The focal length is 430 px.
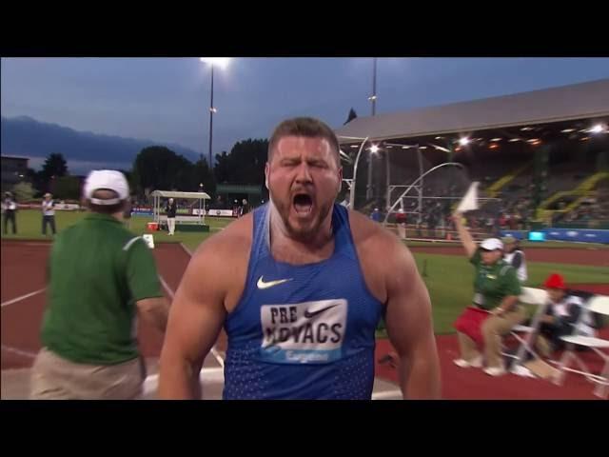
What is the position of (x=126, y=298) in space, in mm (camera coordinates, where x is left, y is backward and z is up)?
(856, -2086, -336)

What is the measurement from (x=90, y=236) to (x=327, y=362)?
135 cm

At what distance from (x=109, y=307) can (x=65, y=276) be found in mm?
246

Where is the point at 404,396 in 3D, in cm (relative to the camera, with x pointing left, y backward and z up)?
(-35, -152, -59)

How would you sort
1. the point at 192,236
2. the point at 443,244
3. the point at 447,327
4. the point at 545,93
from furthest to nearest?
the point at 443,244, the point at 545,93, the point at 447,327, the point at 192,236

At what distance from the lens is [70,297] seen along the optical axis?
6.56 ft

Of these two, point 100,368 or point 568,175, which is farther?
point 568,175

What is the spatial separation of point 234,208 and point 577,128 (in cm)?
1205

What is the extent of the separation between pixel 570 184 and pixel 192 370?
16.4 m

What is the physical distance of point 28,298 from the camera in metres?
2.96

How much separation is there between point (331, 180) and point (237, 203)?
2.05 metres

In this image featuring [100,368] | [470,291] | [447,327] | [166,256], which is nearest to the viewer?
[100,368]

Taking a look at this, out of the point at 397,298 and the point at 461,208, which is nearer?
the point at 397,298

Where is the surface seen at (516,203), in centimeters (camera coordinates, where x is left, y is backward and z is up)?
(-917, -1881, 109)

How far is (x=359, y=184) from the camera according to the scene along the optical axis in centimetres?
582

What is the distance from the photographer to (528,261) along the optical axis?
46.0 ft

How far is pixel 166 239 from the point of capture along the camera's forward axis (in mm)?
6047

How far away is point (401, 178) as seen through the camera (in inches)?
368

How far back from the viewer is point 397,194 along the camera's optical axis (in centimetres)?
962

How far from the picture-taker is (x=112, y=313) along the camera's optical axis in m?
2.06

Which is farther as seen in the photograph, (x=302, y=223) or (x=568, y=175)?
(x=568, y=175)

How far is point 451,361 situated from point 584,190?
45.7 ft

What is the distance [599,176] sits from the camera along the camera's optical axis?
44.6 ft
